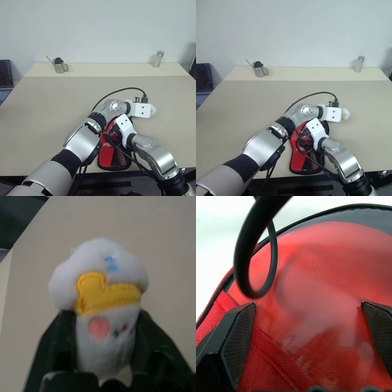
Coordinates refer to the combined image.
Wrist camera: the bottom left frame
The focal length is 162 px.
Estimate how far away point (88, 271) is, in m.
0.075
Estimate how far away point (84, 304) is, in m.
0.071
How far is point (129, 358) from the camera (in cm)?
7.3
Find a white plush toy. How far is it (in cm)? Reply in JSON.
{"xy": [100, 298], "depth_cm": 6.9}
